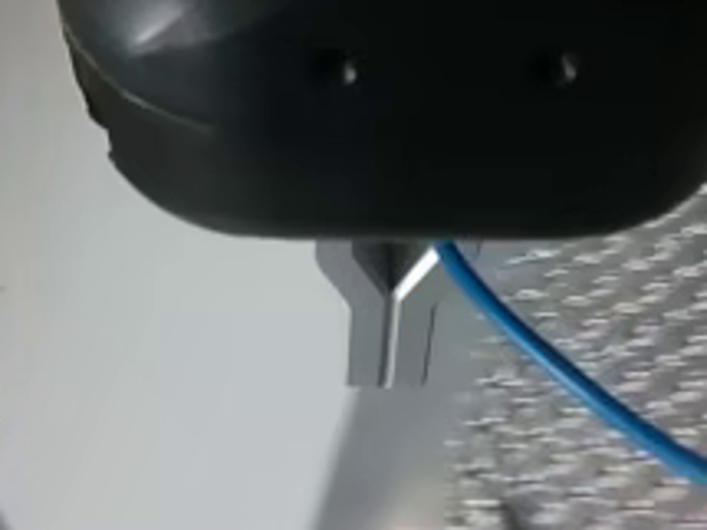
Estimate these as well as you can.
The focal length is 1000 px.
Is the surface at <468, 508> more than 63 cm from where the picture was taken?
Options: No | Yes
No

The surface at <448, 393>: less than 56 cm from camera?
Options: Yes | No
Yes

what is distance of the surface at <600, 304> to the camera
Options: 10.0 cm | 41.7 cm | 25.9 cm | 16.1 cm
41.7 cm

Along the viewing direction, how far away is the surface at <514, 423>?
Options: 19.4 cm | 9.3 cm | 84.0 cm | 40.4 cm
40.4 cm

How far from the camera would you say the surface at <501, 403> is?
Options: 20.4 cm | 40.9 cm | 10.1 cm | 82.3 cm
40.9 cm

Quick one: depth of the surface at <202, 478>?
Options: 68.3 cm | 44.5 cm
44.5 cm

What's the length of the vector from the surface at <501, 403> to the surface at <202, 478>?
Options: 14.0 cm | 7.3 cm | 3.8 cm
14.0 cm

